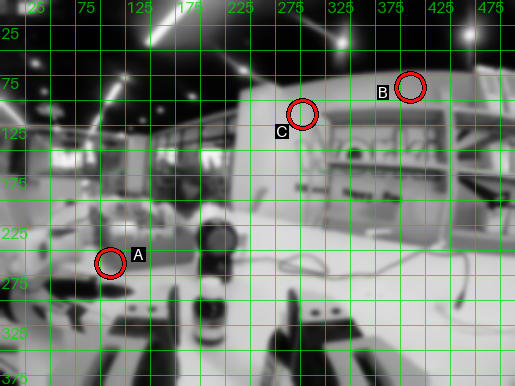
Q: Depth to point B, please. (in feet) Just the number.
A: 6.3
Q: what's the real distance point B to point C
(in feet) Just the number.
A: 5.4
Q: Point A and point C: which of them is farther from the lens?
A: point C
